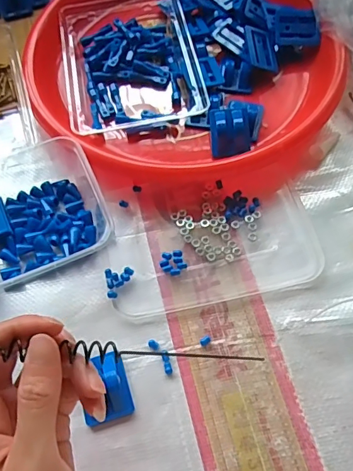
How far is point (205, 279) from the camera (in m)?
0.36
